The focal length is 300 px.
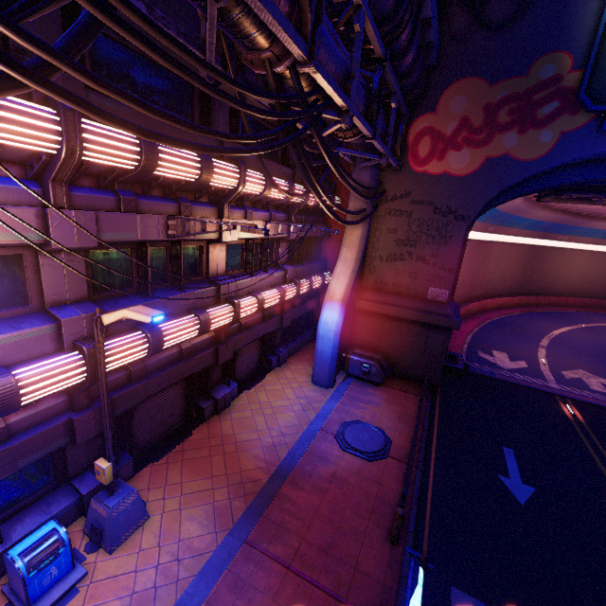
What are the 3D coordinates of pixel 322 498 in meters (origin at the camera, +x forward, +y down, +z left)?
(9.09, 5.87, -0.58)

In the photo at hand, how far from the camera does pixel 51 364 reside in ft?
20.1

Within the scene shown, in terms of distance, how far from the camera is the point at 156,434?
10.5 m

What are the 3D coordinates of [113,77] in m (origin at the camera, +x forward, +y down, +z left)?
(7.09, -5.29, 4.44)

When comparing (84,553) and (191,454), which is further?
(191,454)

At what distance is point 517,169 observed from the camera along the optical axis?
13.1 m

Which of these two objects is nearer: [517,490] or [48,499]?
[48,499]

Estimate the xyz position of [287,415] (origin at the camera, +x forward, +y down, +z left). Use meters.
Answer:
(12.72, 4.71, 0.66)

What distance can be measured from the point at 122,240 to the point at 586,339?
122ft

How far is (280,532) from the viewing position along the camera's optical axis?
8.00m

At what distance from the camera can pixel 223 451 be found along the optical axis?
34.4 feet

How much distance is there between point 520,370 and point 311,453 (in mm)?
16611

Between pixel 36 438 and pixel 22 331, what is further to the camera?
pixel 36 438

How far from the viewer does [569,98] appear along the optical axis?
1200cm

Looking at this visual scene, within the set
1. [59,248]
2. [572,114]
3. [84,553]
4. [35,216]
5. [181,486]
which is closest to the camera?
[35,216]

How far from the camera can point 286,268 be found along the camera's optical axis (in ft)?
49.9

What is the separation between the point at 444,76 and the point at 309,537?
722 inches

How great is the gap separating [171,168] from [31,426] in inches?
265

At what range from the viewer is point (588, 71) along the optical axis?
1108 cm

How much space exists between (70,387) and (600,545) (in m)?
14.8

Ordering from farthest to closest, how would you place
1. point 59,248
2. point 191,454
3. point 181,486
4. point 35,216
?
point 191,454 → point 181,486 → point 59,248 → point 35,216

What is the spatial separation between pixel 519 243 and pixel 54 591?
144 feet

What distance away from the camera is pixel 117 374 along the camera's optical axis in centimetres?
835
